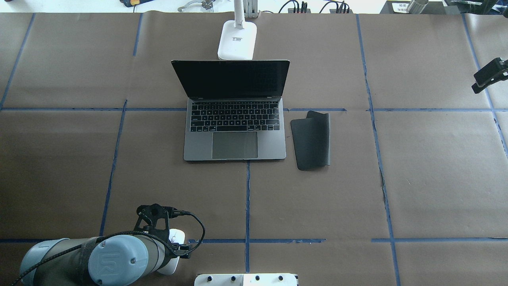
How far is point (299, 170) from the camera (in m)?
0.828
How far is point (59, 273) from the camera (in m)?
0.430
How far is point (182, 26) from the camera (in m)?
1.021
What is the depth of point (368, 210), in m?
0.789
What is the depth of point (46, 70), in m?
0.939
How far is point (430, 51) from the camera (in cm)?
98.2
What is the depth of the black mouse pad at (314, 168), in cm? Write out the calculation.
Edges: (299, 170), (330, 165)
True span ≈ 9.0 cm
Span in the image = √((330 − 299)² + (170 − 165)²) = 31 px
Focal length ≈ 280 px
Depth = focal length × true span ÷ span in the image = 280 × 9.0 ÷ 31 = 81.3 cm
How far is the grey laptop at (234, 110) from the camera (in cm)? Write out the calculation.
Edges: (186, 110), (283, 110)
True span ≈ 31.0 cm
Span in the image = 283 − 186 = 97 px
Depth = focal length × true span ÷ span in the image = 280 × 31.0 ÷ 97 = 89.5 cm
